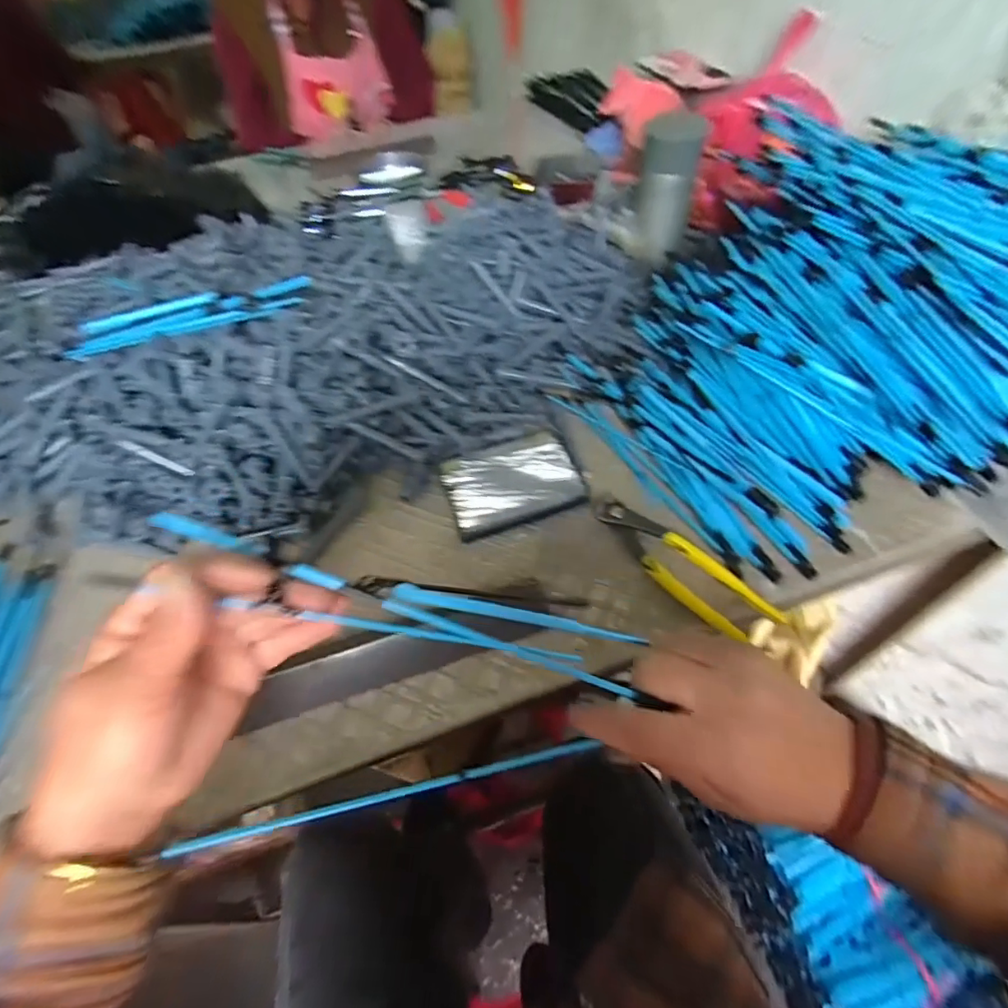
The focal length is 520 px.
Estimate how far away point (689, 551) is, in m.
0.416
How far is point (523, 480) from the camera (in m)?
0.491
